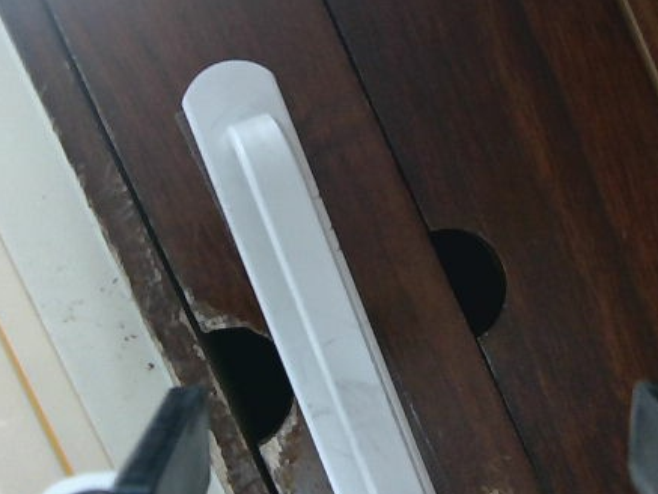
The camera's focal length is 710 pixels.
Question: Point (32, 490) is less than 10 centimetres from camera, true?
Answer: No.

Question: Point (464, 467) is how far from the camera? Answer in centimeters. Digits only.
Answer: 23

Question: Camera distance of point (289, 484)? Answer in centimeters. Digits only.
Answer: 22

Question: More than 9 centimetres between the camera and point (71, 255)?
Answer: Yes.

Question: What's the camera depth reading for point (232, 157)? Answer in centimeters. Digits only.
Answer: 20

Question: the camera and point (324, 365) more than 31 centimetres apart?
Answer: No.

